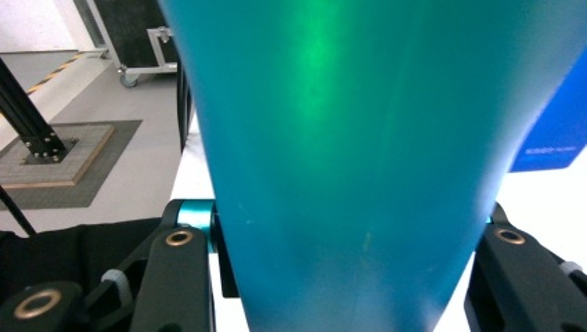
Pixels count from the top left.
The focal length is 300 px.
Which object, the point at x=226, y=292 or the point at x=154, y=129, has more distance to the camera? The point at x=154, y=129 sits farther back.
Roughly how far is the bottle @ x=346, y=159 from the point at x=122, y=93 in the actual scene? About 218.2 cm, straight-line.
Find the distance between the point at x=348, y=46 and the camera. About 3.4 cm.
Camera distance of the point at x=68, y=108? Maybe 176.9 cm.
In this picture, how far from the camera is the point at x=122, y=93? 188.3 cm.
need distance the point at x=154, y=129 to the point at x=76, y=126 About 41.7 cm, straight-line.
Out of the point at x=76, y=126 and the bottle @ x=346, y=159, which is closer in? The bottle @ x=346, y=159, by the look of it.
